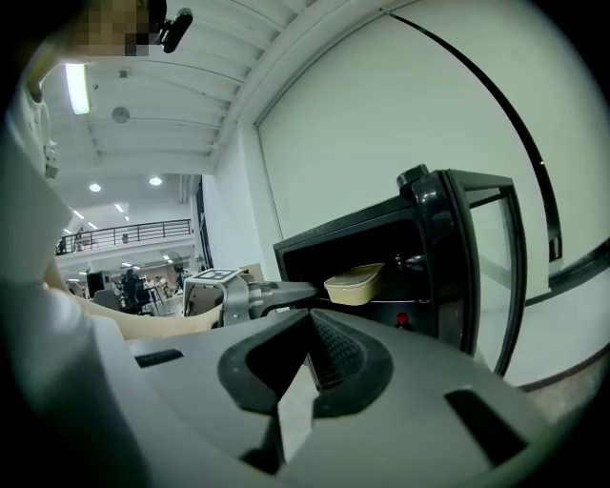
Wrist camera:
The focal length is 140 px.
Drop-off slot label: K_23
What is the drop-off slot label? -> The drop-off slot label is K_23.
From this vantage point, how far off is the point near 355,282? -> Maybe 28 cm.
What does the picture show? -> A fisheye view over a grey gripper shows an open black oven-like appliance with a pale yellow container at its opening, inside a large white room.
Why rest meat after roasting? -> Resting lets the juices settle back through the meat so it stays moist when cut.
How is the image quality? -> The image has strong fisheye distortion, dark corners and a slightly soft focus.
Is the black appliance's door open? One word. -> Yes
